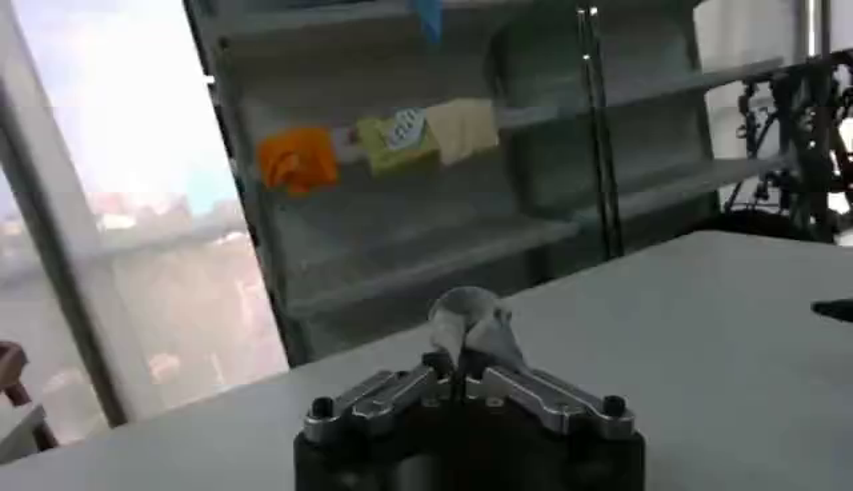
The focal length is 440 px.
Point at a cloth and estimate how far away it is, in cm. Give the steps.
Location: (297, 152)
Opposite edges: (261, 169), (334, 154)
Size in the image = √((334 - 261)² + (169 - 154)²) = 75 px
Actual size ≈ 18.1 cm
Depth = focal length × actual size / size in the image = 440 × 18.1 / 75 = 106.2 cm
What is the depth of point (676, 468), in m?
0.319
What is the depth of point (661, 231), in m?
1.942
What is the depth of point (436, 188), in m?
1.607
